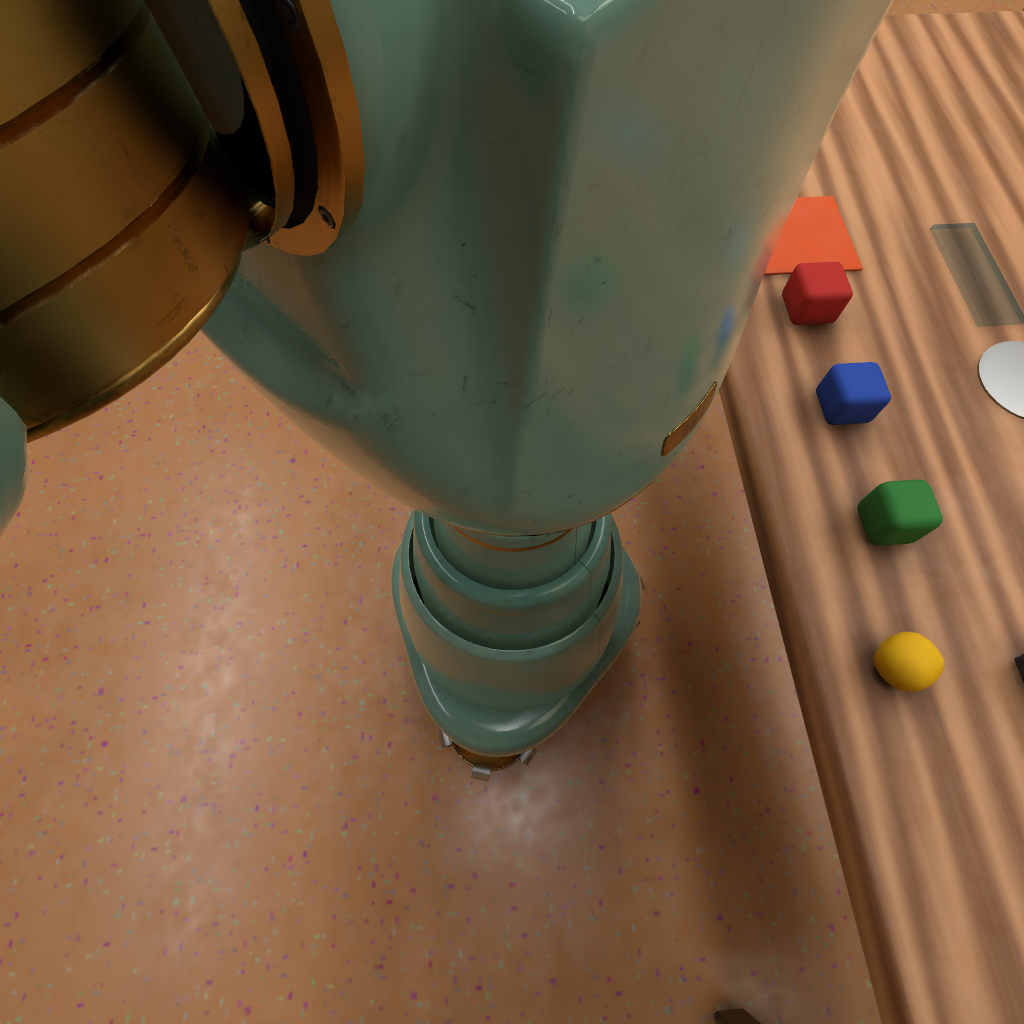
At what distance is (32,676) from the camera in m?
1.323

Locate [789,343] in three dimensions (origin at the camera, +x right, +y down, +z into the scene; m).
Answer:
(0.319, -0.194, 0.727)

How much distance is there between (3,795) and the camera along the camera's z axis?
122.7cm

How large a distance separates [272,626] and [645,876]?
2.963 feet

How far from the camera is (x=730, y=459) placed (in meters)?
1.560

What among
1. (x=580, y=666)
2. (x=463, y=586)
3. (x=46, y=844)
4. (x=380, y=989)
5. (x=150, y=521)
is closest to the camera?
(x=463, y=586)

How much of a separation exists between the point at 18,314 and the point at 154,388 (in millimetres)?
1774

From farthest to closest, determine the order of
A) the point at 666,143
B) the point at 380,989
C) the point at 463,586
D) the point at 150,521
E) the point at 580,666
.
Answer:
the point at 150,521, the point at 380,989, the point at 580,666, the point at 463,586, the point at 666,143

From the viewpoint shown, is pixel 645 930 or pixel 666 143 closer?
pixel 666 143

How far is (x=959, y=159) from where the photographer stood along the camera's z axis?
2.836ft

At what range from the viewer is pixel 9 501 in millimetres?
104

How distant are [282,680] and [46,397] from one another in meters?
1.331

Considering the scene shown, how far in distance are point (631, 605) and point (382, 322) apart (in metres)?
0.995

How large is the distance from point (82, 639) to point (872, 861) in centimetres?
148.0

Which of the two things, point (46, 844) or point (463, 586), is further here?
point (46, 844)

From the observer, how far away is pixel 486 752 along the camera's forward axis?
3.423 ft

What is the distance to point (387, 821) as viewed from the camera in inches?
47.78

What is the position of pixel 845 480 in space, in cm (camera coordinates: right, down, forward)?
(34.4, -3.2, 65.1)

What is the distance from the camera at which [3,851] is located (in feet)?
3.892

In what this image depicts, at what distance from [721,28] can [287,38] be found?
0.426ft

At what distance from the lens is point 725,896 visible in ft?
3.826

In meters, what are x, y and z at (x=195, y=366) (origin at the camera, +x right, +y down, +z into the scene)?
(-0.834, -0.383, 1.665)

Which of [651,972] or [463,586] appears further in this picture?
[651,972]
